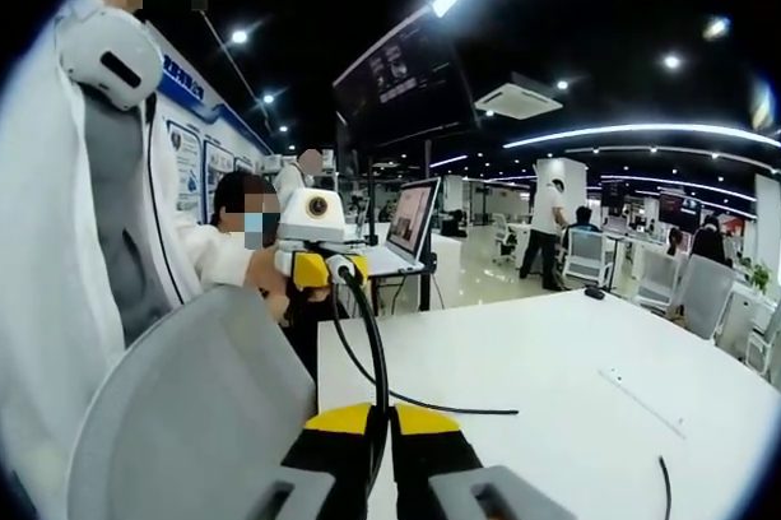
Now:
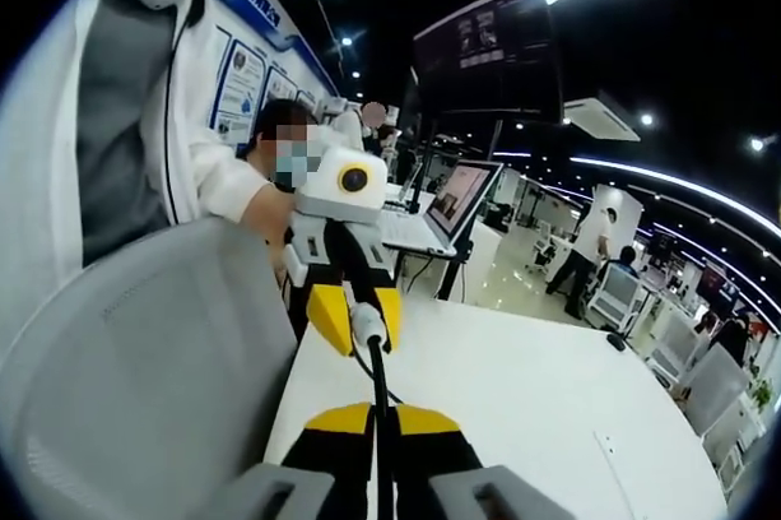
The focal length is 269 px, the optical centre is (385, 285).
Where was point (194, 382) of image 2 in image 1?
[242, 427]
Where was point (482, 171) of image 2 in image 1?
[425, 189]
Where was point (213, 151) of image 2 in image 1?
[199, 230]
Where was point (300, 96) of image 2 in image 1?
[237, 163]
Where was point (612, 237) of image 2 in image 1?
[565, 205]
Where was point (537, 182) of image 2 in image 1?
[479, 180]
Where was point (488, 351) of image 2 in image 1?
[478, 339]
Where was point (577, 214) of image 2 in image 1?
[527, 195]
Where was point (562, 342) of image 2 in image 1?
[543, 311]
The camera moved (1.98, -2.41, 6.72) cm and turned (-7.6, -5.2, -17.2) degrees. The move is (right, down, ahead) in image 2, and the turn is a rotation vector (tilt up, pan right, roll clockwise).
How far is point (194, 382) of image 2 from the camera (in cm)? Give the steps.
Same point in image 1: (242, 427)
Lens distortion: too large to triangulate
Depth ≈ 21.6 cm
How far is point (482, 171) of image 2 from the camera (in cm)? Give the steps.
Same point in image 1: (425, 189)
Lens distortion: too large to triangulate
Depth ≈ 61.1 cm
